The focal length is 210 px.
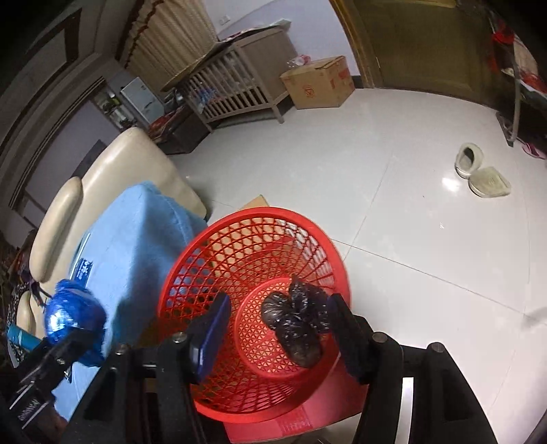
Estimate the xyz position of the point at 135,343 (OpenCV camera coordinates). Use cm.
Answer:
(-17.8, 13.0, 19.7)

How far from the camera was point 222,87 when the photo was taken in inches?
60.63

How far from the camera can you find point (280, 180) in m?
1.202

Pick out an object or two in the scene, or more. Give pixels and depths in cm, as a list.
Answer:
- red basket (205,273): 30.1 cm

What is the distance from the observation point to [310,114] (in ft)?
4.977

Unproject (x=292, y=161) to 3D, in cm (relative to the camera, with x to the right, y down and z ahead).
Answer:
(10.1, -49.7, 125.4)

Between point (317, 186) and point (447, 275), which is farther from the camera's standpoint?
point (317, 186)

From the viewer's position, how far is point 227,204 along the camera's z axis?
1315 millimetres

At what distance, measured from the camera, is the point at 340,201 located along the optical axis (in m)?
0.927

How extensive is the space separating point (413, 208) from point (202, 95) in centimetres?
224.4

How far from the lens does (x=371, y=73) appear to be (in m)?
1.268

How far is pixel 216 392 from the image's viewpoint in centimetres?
19.4

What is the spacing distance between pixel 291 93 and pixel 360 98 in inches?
23.69

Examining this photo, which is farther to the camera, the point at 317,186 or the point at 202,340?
the point at 317,186

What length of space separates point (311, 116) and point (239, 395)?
5.877ft

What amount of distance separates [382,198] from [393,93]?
121.9 cm

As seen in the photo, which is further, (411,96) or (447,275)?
(411,96)

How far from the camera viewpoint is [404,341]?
52.3 centimetres
